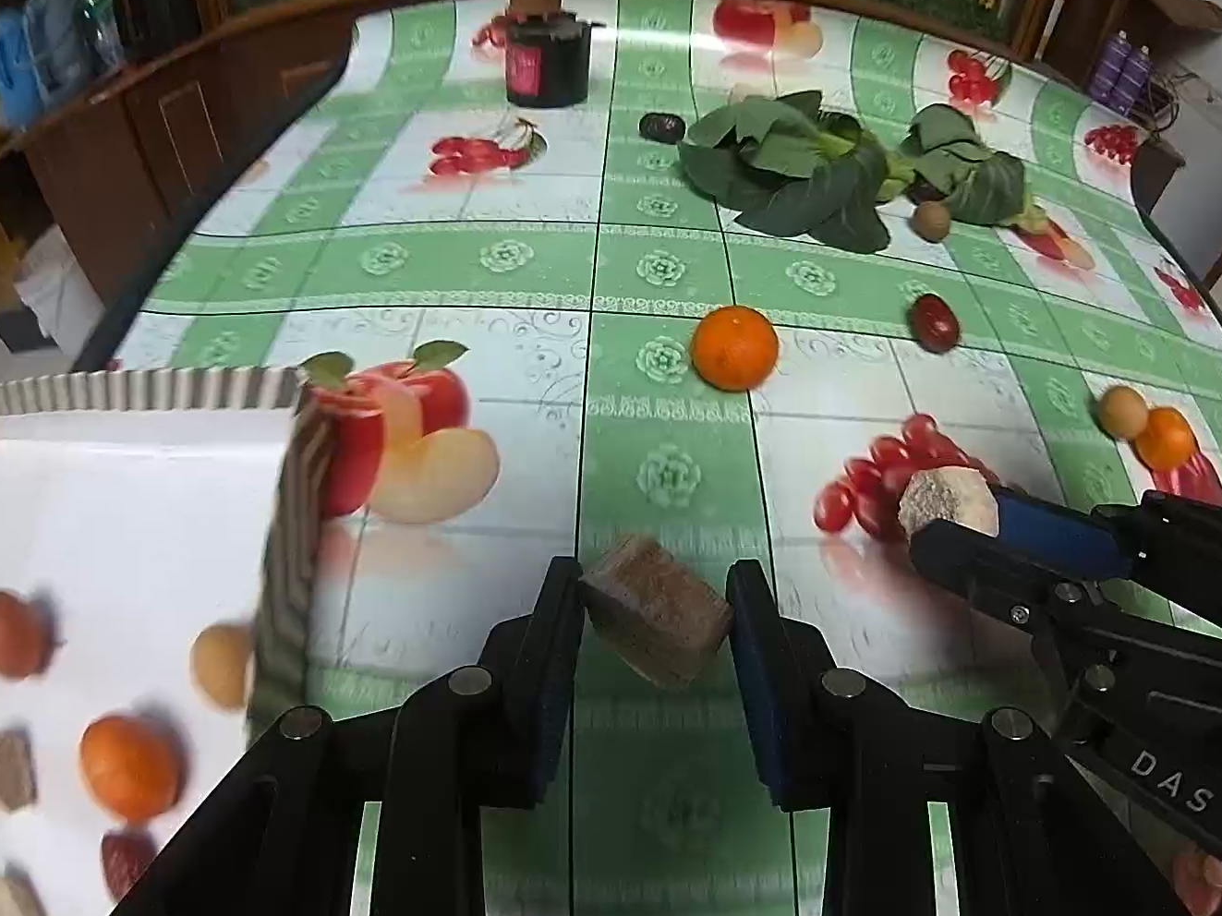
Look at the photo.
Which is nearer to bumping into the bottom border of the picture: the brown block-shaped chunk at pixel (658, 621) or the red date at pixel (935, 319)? The brown block-shaped chunk.
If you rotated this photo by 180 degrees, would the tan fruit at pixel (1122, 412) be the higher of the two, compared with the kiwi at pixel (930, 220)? Yes.
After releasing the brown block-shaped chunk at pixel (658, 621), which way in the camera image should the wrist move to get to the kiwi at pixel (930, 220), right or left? Right.
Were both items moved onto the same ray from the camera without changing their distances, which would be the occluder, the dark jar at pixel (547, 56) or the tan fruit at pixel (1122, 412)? The tan fruit.
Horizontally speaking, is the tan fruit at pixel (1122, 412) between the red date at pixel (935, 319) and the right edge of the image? Yes.
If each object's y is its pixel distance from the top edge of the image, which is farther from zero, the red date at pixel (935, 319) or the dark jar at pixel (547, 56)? The red date.
